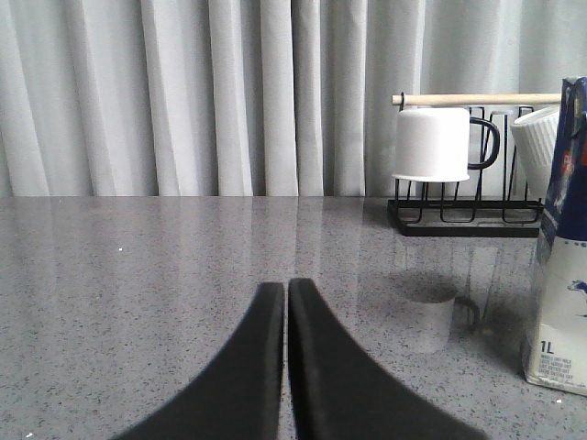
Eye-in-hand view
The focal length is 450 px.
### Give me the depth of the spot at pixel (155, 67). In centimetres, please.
Its depth is about 71.4 cm.

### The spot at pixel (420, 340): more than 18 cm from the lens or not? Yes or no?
yes

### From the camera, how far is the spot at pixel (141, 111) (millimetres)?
761 mm or so.

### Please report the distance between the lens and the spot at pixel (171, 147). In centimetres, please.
The camera is 74.8 cm from the spot at pixel (171, 147).

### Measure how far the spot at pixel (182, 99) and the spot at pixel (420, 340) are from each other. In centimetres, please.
It's about 55.7 cm.

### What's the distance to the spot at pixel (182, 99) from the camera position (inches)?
Its depth is about 29.4 in.

